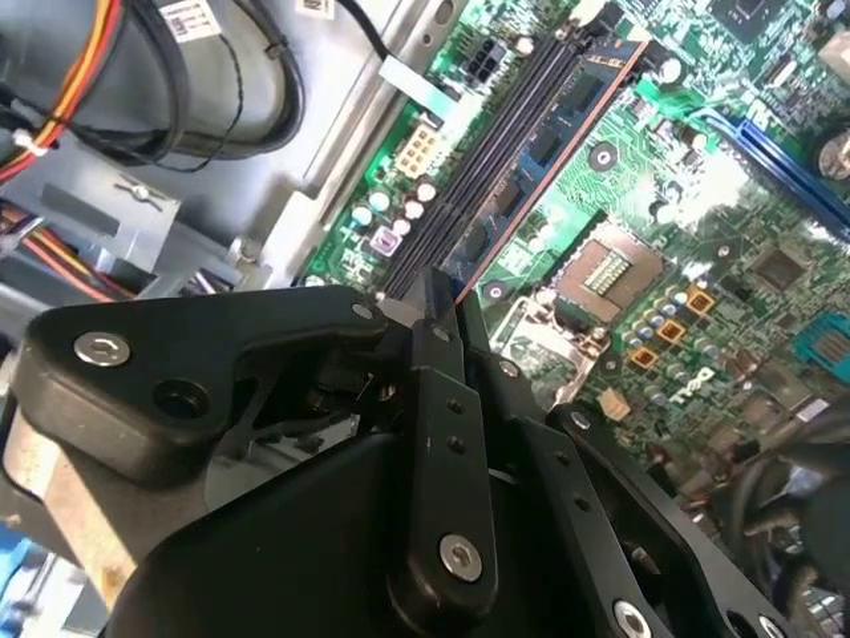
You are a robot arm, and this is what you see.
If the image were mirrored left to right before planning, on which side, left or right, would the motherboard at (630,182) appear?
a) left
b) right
a
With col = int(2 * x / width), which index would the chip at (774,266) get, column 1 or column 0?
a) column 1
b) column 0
a
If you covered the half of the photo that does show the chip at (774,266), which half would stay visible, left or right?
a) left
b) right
a
